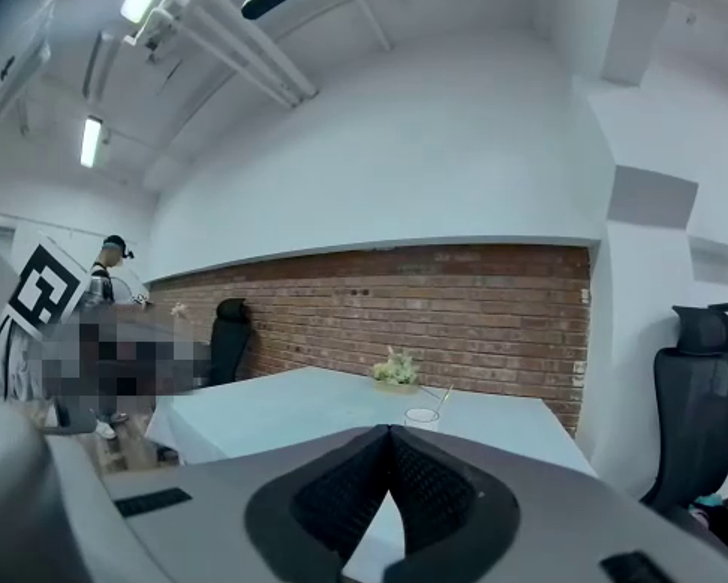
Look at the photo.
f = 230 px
depth at the point at [463, 279]: 95 cm.
the point at [450, 430] depth estimate: 52 cm.
depth to the point at [556, 182]: 69 cm.
the point at [448, 378] range from camera: 91 cm.
dist the point at [450, 430] to the point at [556, 182]: 102 cm.
foreground pick, the point at [599, 304] vs the point at [538, 134]: The point at [599, 304].
